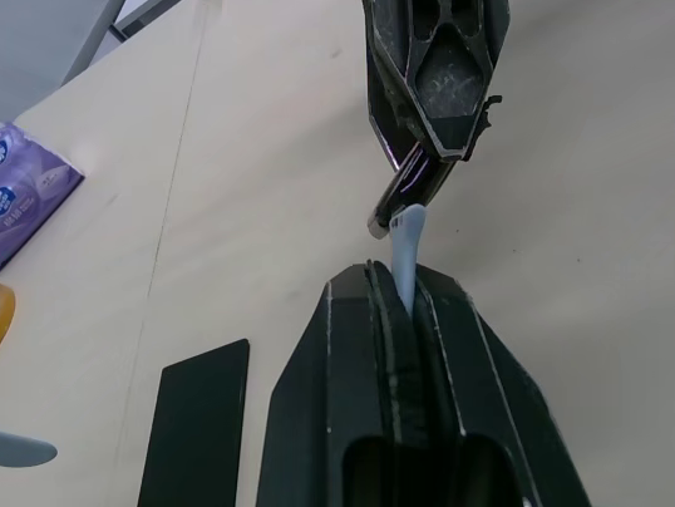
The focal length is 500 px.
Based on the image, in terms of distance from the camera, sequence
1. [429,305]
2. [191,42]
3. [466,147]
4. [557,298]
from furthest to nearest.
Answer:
[191,42], [557,298], [466,147], [429,305]

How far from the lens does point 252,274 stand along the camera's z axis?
0.844 feet

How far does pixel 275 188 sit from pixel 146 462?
155 mm

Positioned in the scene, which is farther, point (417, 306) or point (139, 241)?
point (139, 241)

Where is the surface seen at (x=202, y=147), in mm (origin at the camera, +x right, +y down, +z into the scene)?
(-102, -80, 370)

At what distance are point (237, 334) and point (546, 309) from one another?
0.14 meters

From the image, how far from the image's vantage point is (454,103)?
3.73 inches

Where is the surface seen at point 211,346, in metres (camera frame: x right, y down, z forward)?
(-0.062, 0.046, 0.245)

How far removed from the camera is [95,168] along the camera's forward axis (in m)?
0.46

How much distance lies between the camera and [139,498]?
0.708 ft

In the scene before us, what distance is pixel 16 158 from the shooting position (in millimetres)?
434

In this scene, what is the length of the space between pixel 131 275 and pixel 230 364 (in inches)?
5.16

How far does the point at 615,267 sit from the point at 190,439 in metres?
0.18

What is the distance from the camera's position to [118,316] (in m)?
0.30

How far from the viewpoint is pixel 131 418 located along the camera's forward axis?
0.25 meters

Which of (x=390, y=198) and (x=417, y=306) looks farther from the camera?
(x=390, y=198)

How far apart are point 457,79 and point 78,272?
1.147 ft

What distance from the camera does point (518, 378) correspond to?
63 millimetres

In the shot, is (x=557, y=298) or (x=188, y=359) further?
(x=188, y=359)

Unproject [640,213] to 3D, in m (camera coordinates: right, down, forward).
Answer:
(0.101, -0.013, 0.160)

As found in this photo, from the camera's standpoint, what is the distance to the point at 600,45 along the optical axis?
0.21 metres

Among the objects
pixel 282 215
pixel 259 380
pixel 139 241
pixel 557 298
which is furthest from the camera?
pixel 139 241

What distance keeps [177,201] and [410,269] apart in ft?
0.97
